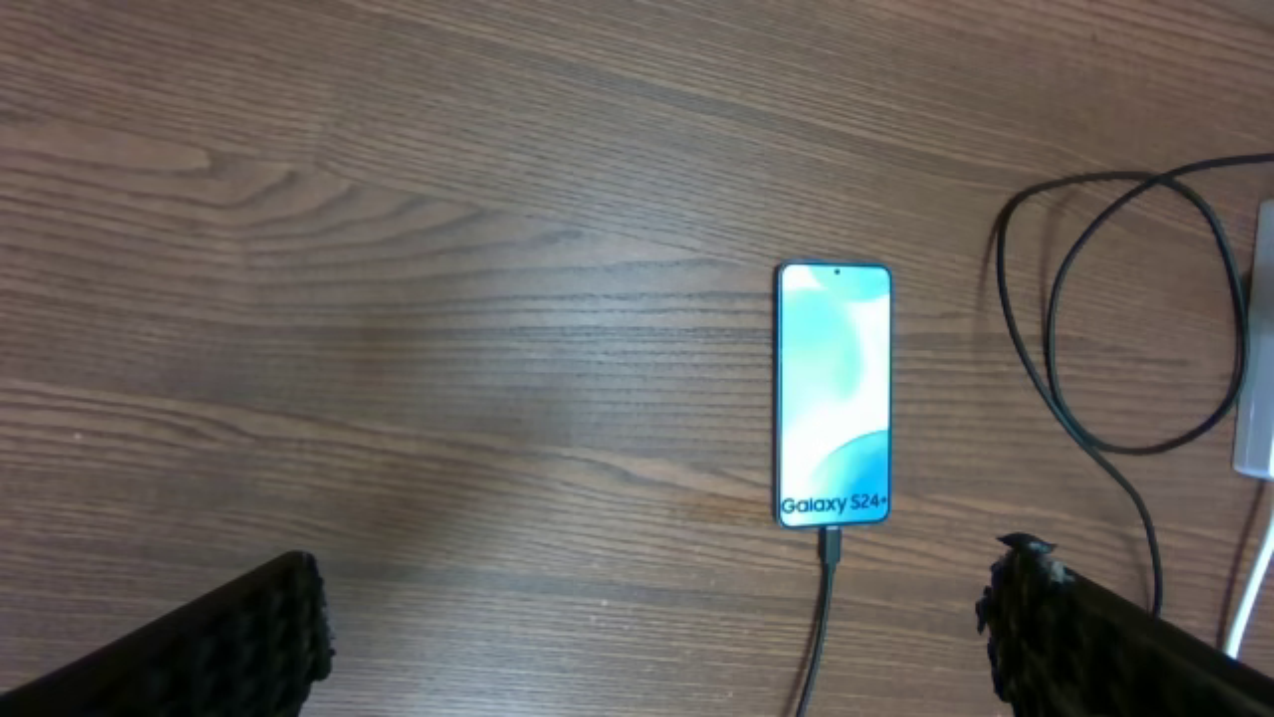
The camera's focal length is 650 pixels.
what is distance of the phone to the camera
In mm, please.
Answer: 387 millimetres
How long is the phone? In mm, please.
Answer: 157 millimetres
